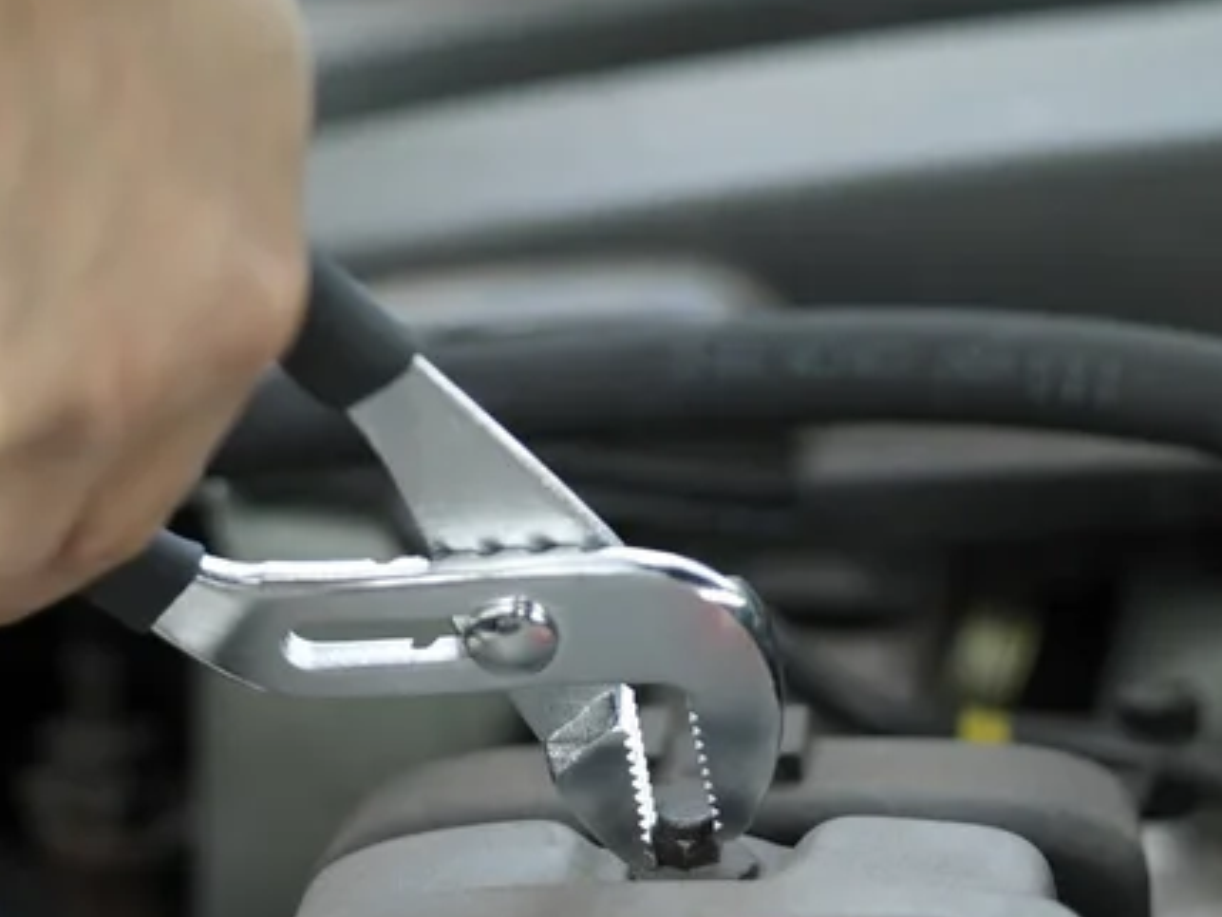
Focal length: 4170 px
How far from the camera would you say the pliers near x=494, y=605 is?
599 millimeters
How far off is the spot at x=667, y=103 from whoever took this picture?
837 millimeters
When you look at this photo, can you tell me which of the two, the spot at x=471, y=163 or the spot at x=759, y=340, is positioned farther away from the camera that took it?
The spot at x=471, y=163
